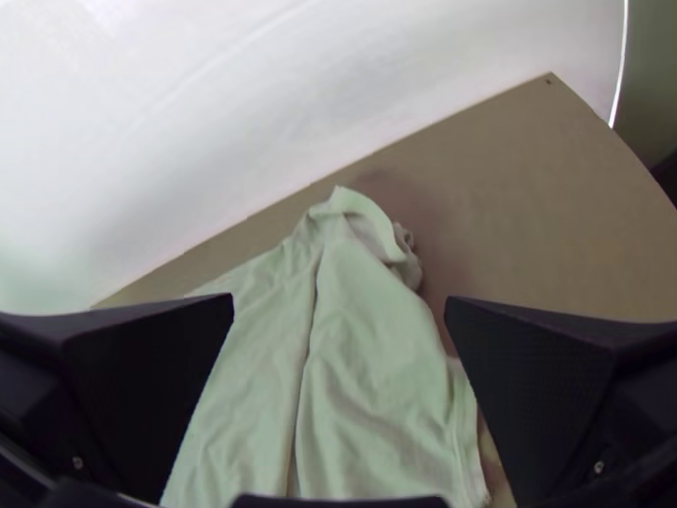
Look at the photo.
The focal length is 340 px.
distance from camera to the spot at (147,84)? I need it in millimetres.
322
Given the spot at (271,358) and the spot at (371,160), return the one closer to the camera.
spot at (271,358)
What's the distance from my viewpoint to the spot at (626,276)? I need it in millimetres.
242
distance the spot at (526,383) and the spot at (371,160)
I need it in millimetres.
411
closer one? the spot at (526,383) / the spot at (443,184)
spot at (526,383)
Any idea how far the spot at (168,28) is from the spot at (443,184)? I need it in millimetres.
368
